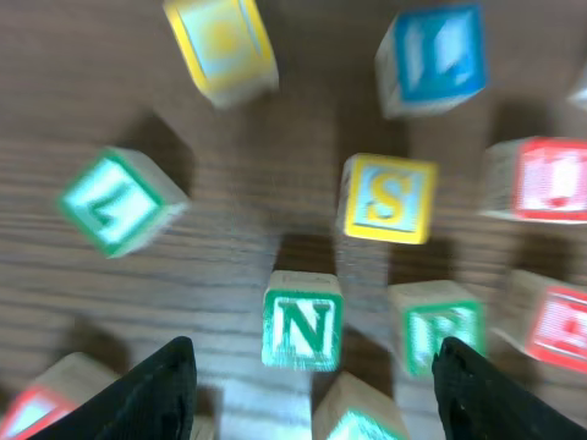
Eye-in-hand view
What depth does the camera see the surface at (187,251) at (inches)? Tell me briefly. Looks like 7.0 in.
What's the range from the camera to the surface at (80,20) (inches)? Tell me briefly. The surface at (80,20) sits about 6.7 in away.
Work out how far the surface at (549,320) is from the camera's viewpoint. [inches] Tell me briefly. It's roughly 5.8 in from the lens.
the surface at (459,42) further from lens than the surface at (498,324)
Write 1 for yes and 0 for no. 0
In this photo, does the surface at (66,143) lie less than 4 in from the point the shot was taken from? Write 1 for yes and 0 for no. 0
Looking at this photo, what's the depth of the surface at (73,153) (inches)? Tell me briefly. I'd estimate 6.9 in.
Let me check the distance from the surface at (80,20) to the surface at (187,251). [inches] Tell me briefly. Roughly 4.3 in.
